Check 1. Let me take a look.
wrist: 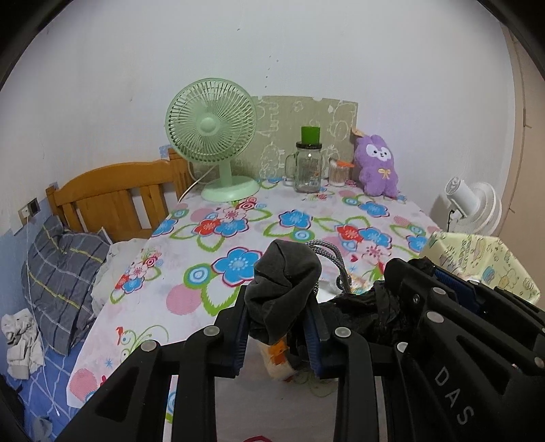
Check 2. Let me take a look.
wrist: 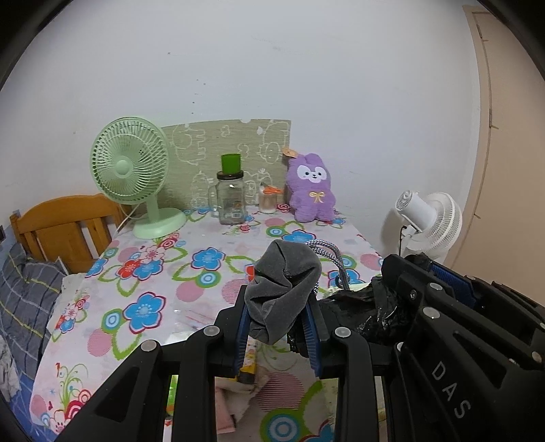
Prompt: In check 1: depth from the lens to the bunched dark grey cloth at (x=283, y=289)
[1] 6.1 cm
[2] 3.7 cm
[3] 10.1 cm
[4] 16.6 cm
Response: [3] 10.1 cm

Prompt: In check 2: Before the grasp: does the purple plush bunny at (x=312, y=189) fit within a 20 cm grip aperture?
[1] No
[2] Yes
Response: [2] Yes

